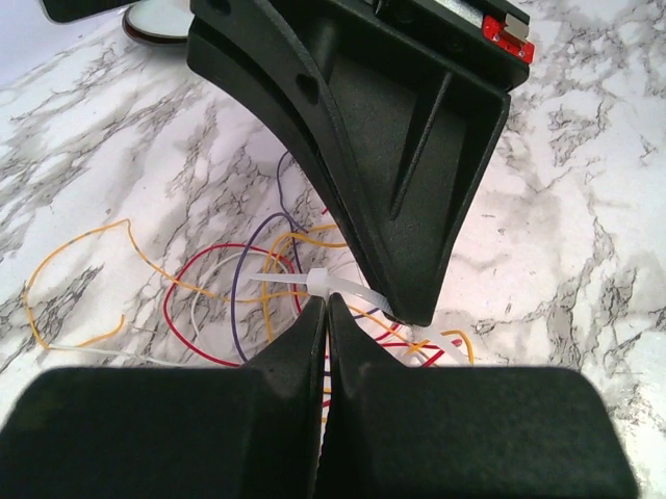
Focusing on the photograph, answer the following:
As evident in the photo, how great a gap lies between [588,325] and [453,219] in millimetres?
150

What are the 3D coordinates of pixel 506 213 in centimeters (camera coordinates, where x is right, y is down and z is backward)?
(11.9, -2.6, -27.9)

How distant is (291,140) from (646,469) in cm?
21.3

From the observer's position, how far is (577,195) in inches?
11.04

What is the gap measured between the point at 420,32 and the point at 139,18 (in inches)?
19.47

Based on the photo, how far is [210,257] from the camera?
286 millimetres

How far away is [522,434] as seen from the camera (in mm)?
31

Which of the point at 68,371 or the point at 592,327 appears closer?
the point at 68,371

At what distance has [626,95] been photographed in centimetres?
33.6

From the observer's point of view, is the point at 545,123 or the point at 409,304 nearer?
the point at 409,304

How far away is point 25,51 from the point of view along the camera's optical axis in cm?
51.3

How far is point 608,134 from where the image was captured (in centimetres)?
31.1

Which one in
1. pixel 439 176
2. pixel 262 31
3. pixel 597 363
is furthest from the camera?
pixel 597 363

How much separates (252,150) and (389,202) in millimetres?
248

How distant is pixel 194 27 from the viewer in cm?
12.6

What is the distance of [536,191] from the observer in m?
0.286

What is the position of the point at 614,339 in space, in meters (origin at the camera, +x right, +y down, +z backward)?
(0.154, 0.048, -0.220)
